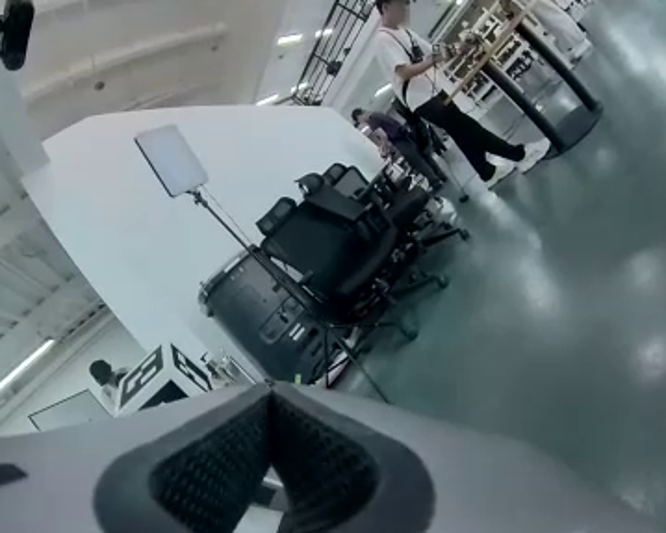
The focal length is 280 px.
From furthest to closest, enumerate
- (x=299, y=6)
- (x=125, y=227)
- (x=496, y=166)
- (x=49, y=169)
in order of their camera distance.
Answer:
1. (x=299, y=6)
2. (x=496, y=166)
3. (x=125, y=227)
4. (x=49, y=169)

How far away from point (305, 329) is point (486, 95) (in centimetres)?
547.1

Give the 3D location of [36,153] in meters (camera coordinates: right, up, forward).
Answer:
(-1.827, 0.710, 1.060)

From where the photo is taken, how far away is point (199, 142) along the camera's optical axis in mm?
2641

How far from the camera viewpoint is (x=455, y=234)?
210.9 cm

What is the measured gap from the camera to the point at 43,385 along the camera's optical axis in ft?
8.404

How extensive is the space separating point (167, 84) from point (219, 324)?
21.513 feet

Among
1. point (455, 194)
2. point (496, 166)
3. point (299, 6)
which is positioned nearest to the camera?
point (496, 166)

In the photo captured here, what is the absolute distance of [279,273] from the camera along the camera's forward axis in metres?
1.851

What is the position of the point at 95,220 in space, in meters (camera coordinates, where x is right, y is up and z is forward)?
(-1.443, 0.275, 1.318)

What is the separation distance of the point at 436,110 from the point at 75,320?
5.170 metres

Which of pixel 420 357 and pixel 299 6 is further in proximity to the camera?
pixel 299 6

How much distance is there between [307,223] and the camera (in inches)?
79.84

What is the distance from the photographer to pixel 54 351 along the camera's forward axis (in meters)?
2.781

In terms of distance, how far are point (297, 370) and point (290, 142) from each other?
8.950ft

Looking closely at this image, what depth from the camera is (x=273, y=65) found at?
22.532 feet

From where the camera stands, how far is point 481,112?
4483 millimetres

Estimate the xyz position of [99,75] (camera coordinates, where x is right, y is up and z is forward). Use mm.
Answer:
(-4259, 3676, 3431)

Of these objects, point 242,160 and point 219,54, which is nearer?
point 242,160

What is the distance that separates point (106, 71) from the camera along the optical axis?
3511 mm

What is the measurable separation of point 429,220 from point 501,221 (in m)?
1.089

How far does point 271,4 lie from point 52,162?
643.9cm

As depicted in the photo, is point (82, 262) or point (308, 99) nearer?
point (82, 262)
